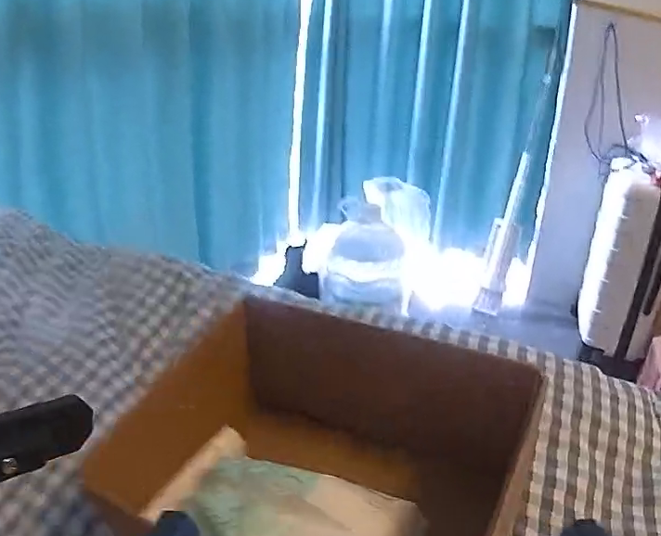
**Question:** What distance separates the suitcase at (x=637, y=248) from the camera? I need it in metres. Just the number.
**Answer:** 1.508

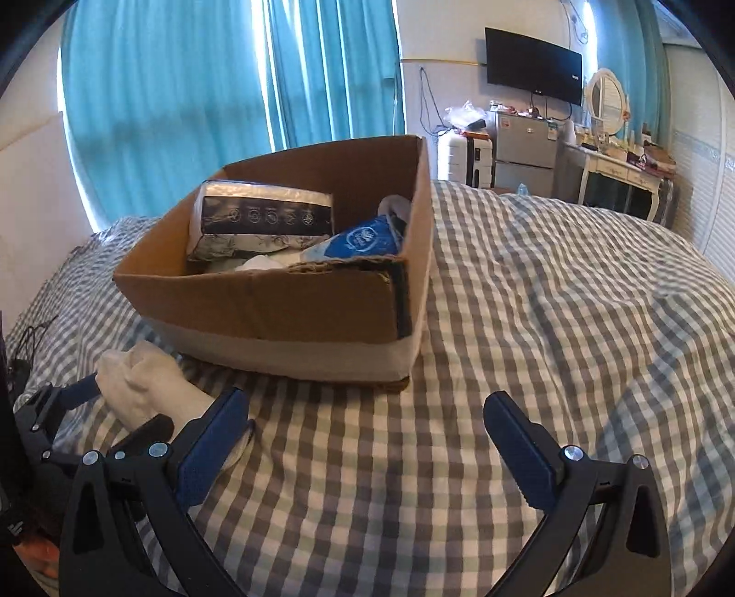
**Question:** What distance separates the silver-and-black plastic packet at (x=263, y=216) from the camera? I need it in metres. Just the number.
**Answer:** 0.194

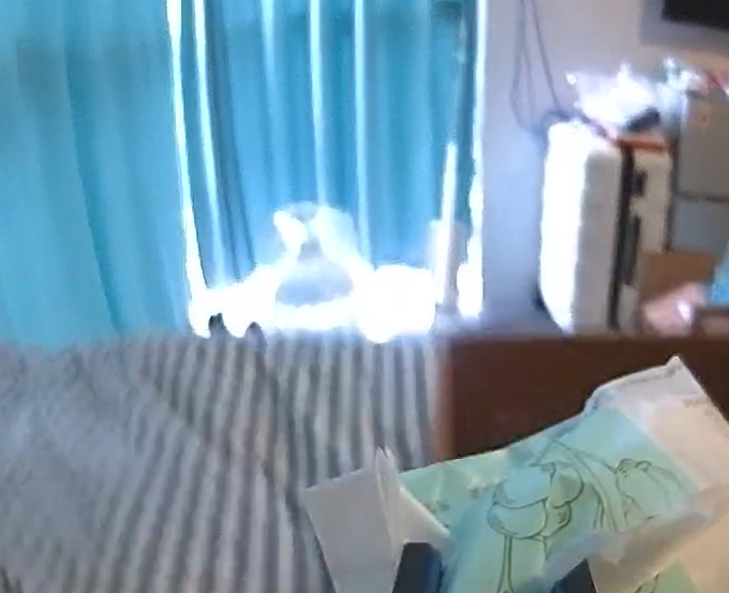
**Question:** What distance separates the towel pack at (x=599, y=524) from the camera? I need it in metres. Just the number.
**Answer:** 0.107

